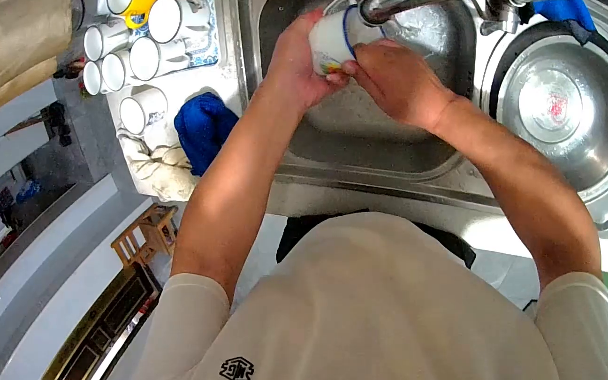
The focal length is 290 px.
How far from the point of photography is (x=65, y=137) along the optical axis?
198.4 cm

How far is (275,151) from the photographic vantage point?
332mm

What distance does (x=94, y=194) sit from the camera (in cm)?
193.8

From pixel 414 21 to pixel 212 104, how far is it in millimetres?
410

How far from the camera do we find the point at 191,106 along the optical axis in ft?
1.59

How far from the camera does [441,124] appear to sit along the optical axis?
11.41 inches

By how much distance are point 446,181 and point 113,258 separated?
2.05m

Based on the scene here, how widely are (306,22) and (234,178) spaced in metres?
0.20

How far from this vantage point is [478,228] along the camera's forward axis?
45.2 centimetres

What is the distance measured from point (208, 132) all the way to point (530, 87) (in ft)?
1.91

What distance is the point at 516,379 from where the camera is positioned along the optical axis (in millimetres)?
129

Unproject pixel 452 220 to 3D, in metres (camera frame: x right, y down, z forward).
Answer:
(0.261, 0.048, 0.460)

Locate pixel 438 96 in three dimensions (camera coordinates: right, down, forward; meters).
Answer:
(0.146, -0.108, 0.286)

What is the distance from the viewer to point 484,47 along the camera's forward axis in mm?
320

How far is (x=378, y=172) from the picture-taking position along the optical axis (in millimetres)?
493

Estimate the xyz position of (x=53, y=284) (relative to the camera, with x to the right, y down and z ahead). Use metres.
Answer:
(-2.061, 0.659, 1.583)
